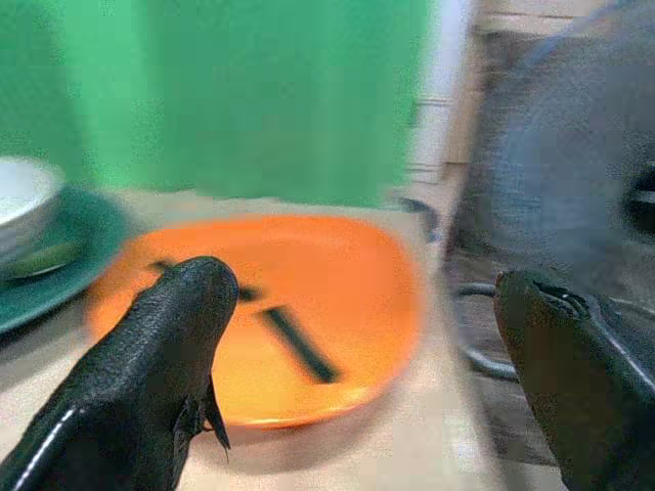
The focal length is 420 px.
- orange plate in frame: Yes
